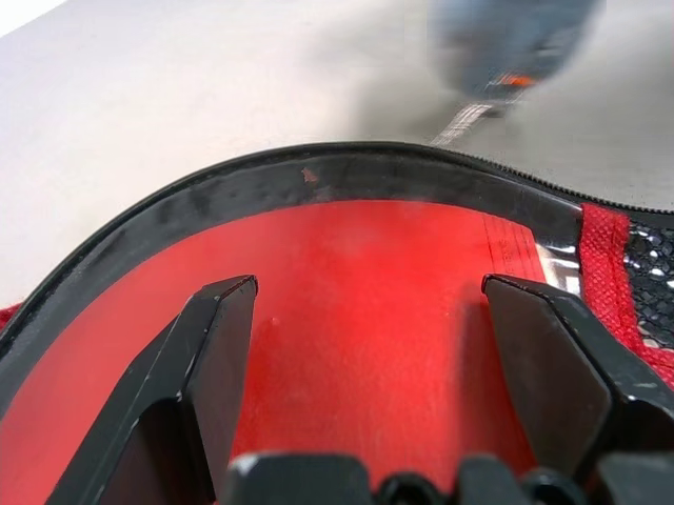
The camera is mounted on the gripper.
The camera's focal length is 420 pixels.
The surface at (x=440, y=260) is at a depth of 0.12 m.
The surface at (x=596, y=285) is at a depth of 0.11 m.
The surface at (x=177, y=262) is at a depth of 0.14 m.
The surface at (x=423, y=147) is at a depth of 0.14 m.
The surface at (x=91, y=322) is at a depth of 0.13 m.
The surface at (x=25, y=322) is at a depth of 0.13 m.
